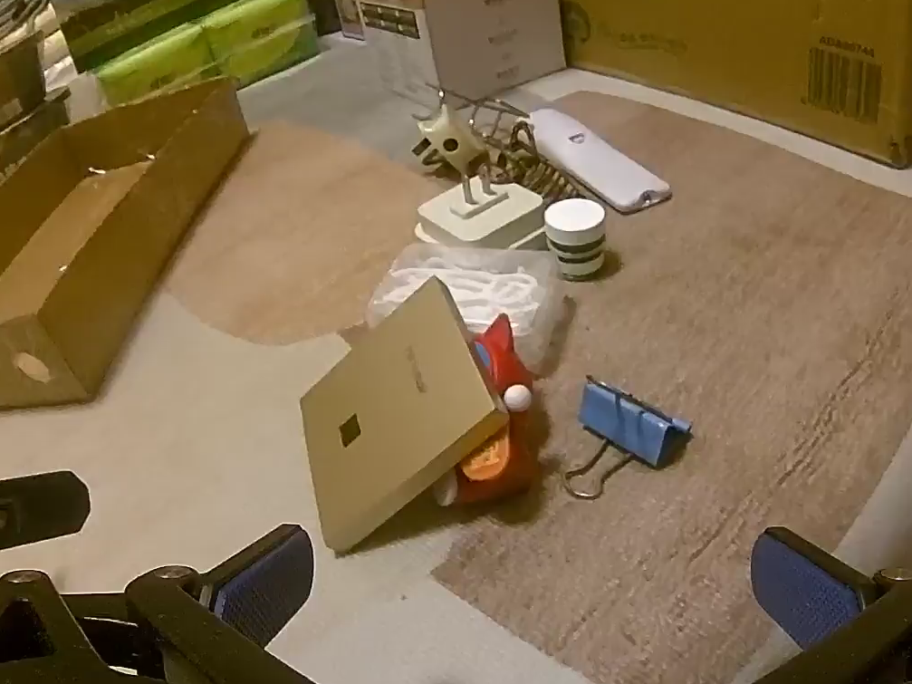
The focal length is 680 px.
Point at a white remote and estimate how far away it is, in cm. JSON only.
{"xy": [607, 163], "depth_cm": 41.7}
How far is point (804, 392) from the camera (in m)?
0.28
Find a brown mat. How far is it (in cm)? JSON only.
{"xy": [788, 305], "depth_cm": 31.7}
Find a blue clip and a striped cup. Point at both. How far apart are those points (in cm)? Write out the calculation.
Blue clip: at (633, 423), depth ~ 26.1 cm
Striped cup: at (575, 239), depth ~ 33.6 cm
Difference across the image ~ 8.8 cm
Depth difference = 33.6 - 26.1 = 7.5 cm
Distance = sqrt(difference across the image**2 + depth difference**2) = sqrt(8.8**2 + 7.5**2) = 11.6 cm
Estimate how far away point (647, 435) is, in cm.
25.8
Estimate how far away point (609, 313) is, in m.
0.33
